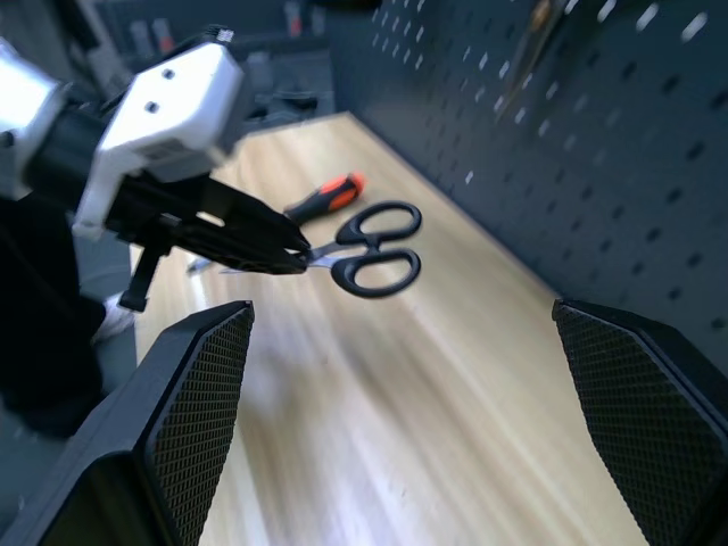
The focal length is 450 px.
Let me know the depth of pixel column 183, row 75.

7.0 inches

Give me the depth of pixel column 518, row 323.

13.3 inches

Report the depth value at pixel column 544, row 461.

10.3 inches

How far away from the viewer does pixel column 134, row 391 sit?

2.6 inches

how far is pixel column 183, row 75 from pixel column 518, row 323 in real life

10.8 inches

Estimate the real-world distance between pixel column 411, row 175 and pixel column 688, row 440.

18.3 inches

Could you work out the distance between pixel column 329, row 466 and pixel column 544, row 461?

5.0 inches

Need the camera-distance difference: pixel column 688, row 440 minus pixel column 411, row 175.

-17.6 inches

